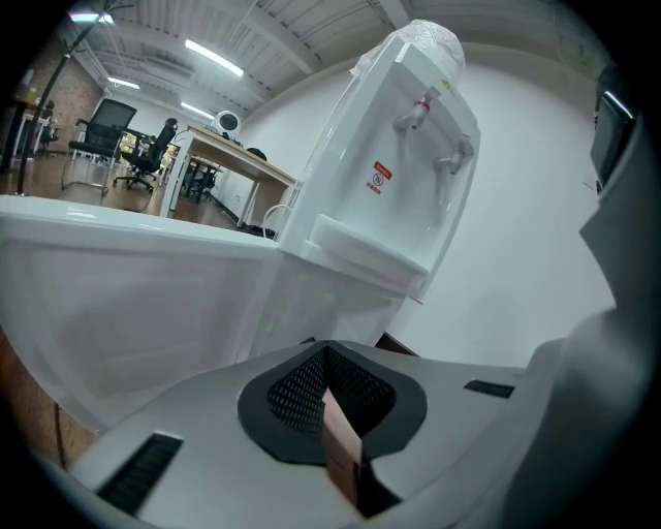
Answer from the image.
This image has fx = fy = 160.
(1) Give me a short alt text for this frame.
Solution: Wrist view of a water dispenser in an office
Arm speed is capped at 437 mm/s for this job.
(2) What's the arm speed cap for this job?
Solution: 437 mm/s
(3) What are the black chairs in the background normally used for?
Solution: They're for people to sit on, usually while working at a desk.
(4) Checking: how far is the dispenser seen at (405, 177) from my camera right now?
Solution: 0.220 m
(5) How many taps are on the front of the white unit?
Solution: There are two taps on it.
